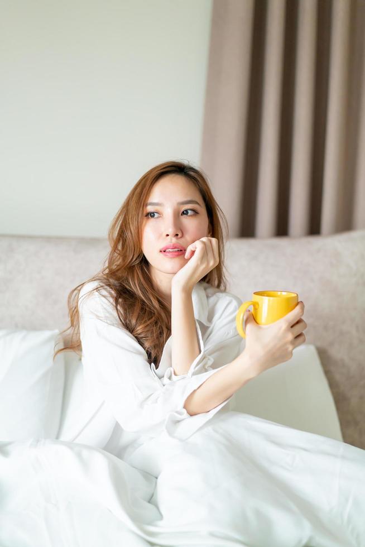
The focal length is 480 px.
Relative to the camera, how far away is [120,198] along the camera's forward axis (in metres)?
2.07

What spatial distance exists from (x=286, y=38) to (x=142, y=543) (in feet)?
6.57

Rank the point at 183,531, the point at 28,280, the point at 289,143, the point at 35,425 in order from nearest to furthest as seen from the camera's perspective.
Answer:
the point at 183,531 < the point at 35,425 < the point at 28,280 < the point at 289,143

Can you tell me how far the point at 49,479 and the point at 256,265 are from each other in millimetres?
1125

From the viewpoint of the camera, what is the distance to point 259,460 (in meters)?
1.05

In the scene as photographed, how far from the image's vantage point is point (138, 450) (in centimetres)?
119

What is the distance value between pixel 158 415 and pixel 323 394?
78cm

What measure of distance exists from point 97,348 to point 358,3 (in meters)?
1.80

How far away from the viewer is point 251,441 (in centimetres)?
108

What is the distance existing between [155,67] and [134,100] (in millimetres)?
166

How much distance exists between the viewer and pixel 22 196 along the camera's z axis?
2004mm

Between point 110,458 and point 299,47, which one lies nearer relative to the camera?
point 110,458

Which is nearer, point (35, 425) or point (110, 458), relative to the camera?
point (110, 458)

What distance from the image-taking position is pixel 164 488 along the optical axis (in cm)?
98

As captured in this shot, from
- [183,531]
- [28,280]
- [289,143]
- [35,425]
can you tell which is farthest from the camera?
[289,143]

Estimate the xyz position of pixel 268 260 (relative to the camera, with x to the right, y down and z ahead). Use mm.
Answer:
(326, -48, 1835)

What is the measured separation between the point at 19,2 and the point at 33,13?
0.07 metres

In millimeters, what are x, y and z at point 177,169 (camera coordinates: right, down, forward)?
(-14, -302, 1410)

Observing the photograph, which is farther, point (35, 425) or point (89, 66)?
point (89, 66)

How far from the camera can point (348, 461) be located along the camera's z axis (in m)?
0.99

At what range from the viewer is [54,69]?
200 centimetres

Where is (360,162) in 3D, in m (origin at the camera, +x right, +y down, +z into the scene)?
(0.74, -0.46, 2.01)

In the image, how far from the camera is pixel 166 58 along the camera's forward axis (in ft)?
6.75
